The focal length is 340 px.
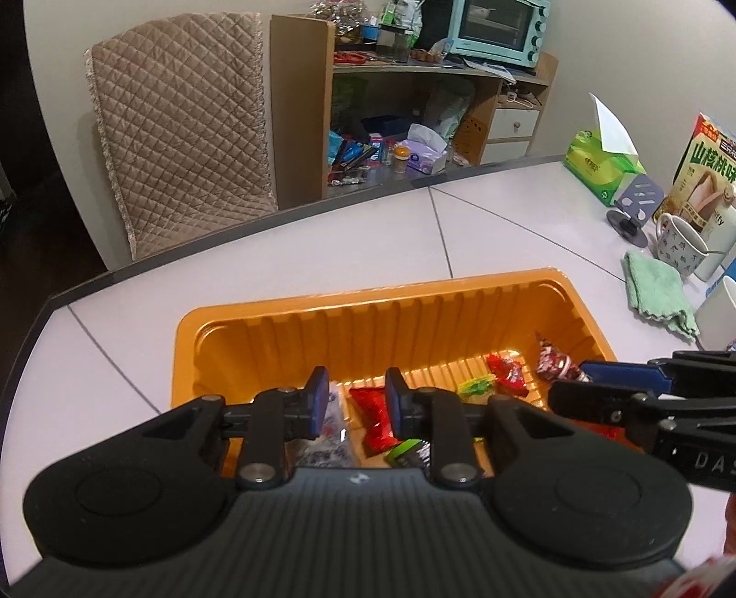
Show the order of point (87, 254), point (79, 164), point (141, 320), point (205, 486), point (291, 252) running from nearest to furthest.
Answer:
point (205, 486) < point (141, 320) < point (291, 252) < point (79, 164) < point (87, 254)

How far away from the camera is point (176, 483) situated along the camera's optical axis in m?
0.051

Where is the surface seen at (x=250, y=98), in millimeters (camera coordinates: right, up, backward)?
(-273, 480, -731)

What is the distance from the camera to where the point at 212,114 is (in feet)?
2.341

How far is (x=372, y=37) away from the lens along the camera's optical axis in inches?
31.41

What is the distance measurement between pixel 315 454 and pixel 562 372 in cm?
14.2

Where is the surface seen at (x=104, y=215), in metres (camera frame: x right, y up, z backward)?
(-0.890, 0.264, -0.936)

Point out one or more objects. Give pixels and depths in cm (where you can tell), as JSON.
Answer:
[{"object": "green cloth", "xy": [658, 294]}, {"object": "snack box", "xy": [709, 169]}, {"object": "white cup", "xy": [720, 313]}, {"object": "cluttered shelf", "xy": [414, 92], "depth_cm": 116.6}, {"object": "patterned mug", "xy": [680, 245]}, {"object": "bright red packet", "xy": [375, 422], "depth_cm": 20.7}]

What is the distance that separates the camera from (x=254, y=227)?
1.094 ft

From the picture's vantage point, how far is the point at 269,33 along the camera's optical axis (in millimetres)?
809

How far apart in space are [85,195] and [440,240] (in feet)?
3.758

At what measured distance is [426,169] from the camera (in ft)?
3.317

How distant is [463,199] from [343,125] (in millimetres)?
811

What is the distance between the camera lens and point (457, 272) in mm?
324

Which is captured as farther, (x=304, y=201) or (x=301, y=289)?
(x=304, y=201)

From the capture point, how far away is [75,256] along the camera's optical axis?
1.244 metres

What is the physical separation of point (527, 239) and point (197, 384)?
0.370 m

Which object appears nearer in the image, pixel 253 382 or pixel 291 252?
pixel 253 382
